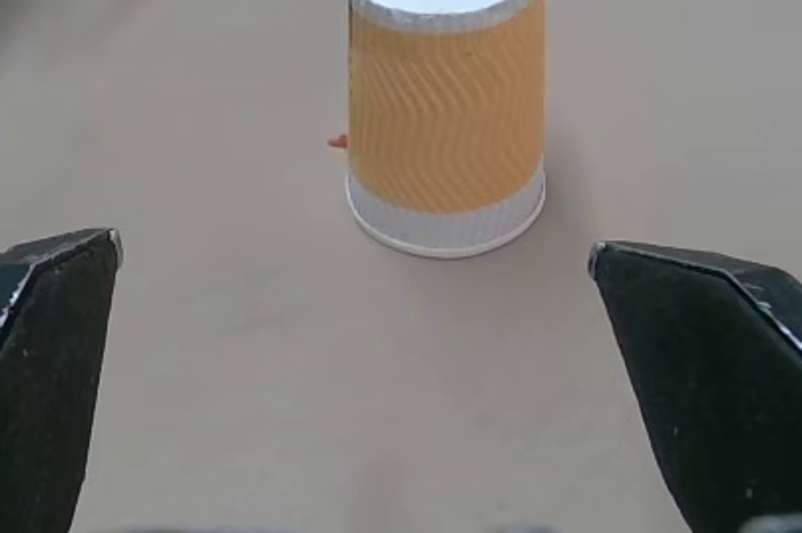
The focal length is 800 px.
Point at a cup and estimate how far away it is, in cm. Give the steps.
Pixel: (446, 183)
Edge pixels: (351, 88), (544, 88)
Span in the image = 544 - 351 = 193 px
Actual span ~ 5.5 cm
Depth = focal length * actual span / span in the image = 800 * 5.5 / 193 = 22.8 cm
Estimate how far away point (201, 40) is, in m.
0.35
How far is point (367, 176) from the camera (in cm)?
24.9
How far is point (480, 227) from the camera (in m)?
0.24
